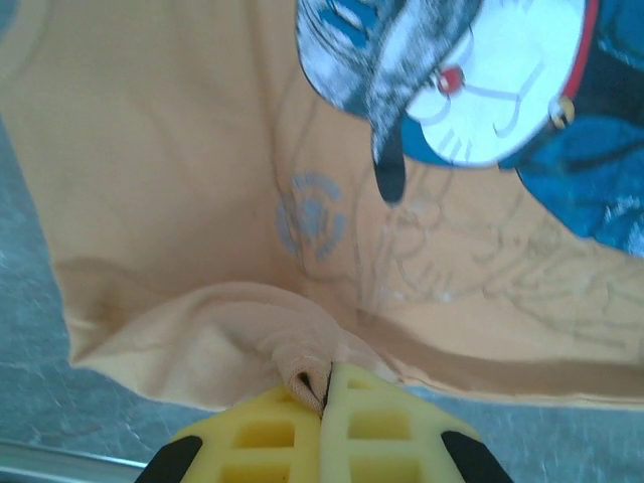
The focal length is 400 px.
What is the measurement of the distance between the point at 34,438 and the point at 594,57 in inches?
15.09

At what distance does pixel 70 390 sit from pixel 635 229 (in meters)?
0.346

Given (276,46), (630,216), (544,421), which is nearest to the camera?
(276,46)

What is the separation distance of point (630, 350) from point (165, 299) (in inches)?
11.44

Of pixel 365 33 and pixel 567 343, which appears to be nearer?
pixel 365 33

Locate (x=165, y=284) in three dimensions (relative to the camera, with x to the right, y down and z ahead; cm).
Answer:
(-8.4, 2.3, 21.8)

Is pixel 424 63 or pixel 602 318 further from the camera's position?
pixel 602 318

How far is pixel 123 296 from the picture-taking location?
217 millimetres

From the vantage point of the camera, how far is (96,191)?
20.4 cm

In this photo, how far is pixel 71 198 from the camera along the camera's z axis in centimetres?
20.4

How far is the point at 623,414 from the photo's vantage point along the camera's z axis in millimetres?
264

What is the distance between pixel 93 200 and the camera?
0.672 ft

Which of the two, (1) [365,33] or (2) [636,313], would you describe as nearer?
(1) [365,33]

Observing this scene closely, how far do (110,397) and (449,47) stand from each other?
0.894 ft

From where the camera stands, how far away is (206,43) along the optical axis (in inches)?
7.62

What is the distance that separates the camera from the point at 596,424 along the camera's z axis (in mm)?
264

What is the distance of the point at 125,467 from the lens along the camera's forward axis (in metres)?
0.244

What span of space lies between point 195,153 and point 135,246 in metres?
0.060

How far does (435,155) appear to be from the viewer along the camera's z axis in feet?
0.703

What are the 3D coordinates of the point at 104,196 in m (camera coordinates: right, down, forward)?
(-0.111, -0.024, 0.205)

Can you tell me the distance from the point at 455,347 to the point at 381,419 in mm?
193

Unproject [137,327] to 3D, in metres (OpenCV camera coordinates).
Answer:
(-0.093, 0.044, 0.204)

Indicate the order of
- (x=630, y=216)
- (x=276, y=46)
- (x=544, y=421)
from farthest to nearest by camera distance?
(x=544, y=421) → (x=630, y=216) → (x=276, y=46)
